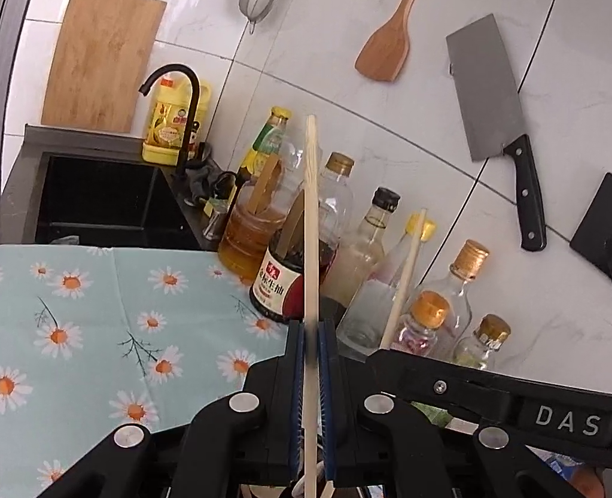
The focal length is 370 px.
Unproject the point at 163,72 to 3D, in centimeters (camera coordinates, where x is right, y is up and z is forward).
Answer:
(-30.2, 36.7, 67.2)

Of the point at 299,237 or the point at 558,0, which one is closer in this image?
the point at 558,0

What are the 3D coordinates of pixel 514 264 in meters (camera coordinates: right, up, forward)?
(0.229, -0.018, 0.362)

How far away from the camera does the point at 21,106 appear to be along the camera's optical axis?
0.68 meters

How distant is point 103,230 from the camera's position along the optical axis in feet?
2.88

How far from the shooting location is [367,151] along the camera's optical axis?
53.7 cm

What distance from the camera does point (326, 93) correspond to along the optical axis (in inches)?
24.02

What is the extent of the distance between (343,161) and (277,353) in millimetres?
273

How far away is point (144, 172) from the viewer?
0.89 metres

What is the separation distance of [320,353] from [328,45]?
0.65 meters

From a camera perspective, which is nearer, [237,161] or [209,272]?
[209,272]

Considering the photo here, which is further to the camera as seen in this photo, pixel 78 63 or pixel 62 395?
pixel 78 63

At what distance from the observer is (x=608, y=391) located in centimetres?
26.3

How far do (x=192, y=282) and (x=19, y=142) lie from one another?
676mm

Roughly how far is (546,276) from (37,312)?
23.17 inches

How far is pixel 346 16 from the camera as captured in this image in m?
0.57

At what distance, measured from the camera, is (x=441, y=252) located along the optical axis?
43.8 cm

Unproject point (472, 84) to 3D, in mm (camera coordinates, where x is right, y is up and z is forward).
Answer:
(201, 198, 384)

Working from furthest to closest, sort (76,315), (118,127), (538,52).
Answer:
1. (118,127)
2. (76,315)
3. (538,52)

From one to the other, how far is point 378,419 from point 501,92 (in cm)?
40.9

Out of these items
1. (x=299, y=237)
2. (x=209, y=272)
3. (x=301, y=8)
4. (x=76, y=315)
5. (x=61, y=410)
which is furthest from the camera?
(x=301, y=8)

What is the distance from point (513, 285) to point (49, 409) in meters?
0.50

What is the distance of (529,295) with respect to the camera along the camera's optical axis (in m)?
0.35
